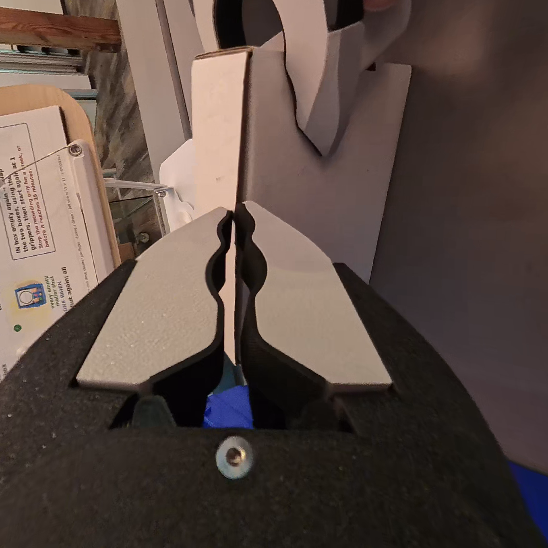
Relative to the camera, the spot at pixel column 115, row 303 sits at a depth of 0.078 meters.
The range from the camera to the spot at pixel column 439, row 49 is 0.156 meters.
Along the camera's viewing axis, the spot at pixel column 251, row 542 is 0.046 meters out.
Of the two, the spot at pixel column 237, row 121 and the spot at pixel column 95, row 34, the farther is the spot at pixel column 95, row 34.
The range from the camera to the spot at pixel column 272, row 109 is 0.124 meters.
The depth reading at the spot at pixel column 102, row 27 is 2.242 meters.
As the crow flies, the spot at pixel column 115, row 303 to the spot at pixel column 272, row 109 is 0.096 meters.
